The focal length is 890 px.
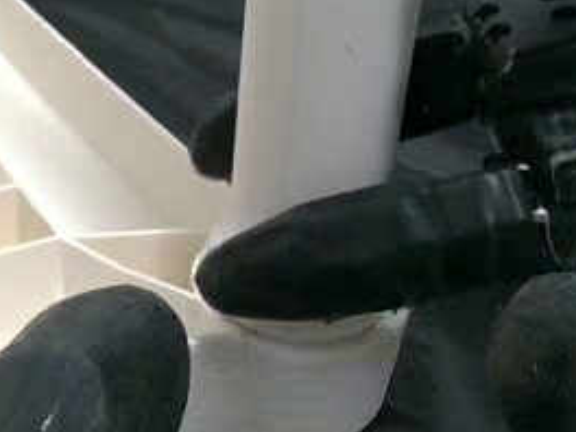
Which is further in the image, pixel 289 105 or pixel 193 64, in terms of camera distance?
pixel 193 64

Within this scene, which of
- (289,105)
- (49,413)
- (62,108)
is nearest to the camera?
(49,413)

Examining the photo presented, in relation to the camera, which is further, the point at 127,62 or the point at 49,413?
the point at 127,62

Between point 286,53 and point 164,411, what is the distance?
0.087 metres

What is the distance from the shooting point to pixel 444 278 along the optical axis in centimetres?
15.9

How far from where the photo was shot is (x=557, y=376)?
0.083m

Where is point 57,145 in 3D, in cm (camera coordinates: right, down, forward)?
(-7.7, -2.3, 29.8)

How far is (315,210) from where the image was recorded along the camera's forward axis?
0.166 m

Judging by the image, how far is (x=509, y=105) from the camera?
0.179m

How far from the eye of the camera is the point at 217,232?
19.0 cm

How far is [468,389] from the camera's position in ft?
0.720

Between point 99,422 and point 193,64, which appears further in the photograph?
point 193,64

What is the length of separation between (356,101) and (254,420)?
0.244ft

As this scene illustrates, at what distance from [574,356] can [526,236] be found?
0.267 feet

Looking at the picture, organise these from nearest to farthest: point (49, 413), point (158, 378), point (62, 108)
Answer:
point (49, 413) → point (158, 378) → point (62, 108)

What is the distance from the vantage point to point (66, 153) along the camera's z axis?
0.292 metres

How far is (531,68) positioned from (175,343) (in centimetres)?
10.7

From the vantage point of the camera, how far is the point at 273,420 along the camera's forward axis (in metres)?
0.194

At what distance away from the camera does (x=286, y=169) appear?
17.1cm

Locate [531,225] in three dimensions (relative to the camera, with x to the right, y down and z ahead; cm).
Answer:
(4.3, 0.2, 16.0)

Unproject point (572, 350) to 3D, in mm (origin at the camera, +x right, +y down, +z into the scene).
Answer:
(26, 12, 82)

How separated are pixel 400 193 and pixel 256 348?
4.6 cm
